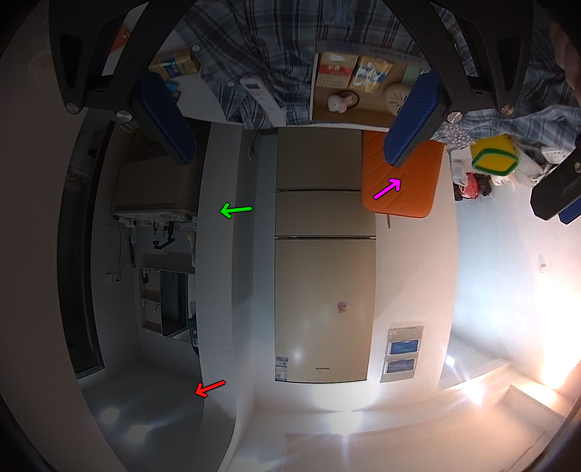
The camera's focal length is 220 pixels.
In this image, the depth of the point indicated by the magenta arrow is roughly 0.686m.
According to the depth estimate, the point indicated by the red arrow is 1.467m from the camera.
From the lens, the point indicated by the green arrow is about 1.253m away.
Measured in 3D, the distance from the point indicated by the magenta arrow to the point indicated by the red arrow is 2.167m.
